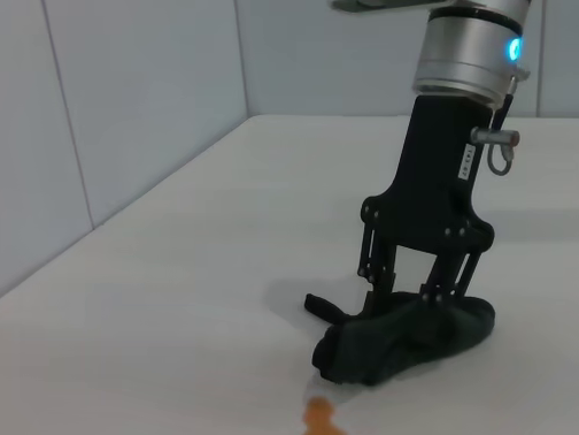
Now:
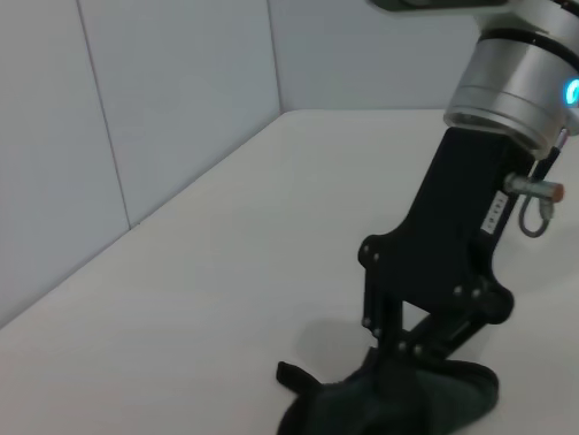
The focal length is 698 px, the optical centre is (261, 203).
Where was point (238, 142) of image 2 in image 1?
[204, 145]
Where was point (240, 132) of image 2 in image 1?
[206, 135]
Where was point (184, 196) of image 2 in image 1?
[148, 197]
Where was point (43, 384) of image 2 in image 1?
[0, 383]
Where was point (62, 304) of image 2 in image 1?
[22, 303]
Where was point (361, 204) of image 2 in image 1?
[323, 207]
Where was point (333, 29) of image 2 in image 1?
[300, 35]
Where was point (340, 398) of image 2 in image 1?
moved
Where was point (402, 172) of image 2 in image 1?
[364, 176]
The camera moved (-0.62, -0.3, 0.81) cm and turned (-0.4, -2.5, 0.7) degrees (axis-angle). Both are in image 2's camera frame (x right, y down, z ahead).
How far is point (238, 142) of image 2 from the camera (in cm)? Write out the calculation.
Same point in image 1: (204, 145)
Lens distortion: small
Without the rotation = (204, 145) rotated by (0.4, 2.5, -0.7) degrees = (234, 141)
Parallax in x = 234 - 238 = -4 px, too small to triangulate
Estimated depth ~ 88.6 cm
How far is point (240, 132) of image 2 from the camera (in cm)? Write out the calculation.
Same point in image 1: (206, 135)
Lens distortion: small
Without the rotation = (206, 135) rotated by (0.4, 2.5, -0.7) degrees = (236, 131)
Parallax in x = 236 - 240 = -4 px, too small to triangulate
Estimated depth ~ 89.0 cm
